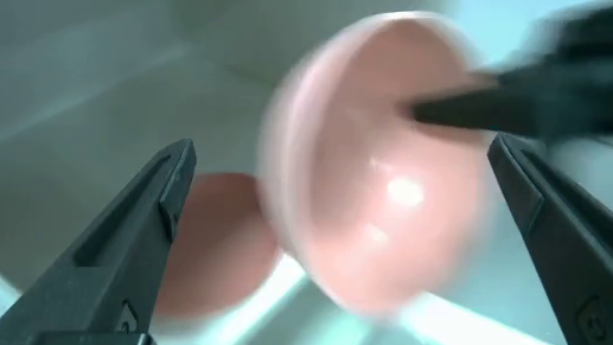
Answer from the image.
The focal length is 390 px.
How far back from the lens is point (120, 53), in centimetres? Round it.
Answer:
66 cm
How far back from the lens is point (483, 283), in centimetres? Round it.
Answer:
56 cm
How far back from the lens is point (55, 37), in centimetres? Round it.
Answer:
57 cm
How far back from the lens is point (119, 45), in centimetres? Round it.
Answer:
65 cm
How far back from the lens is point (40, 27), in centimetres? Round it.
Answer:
55 cm
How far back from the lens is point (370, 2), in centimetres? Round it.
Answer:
42 cm
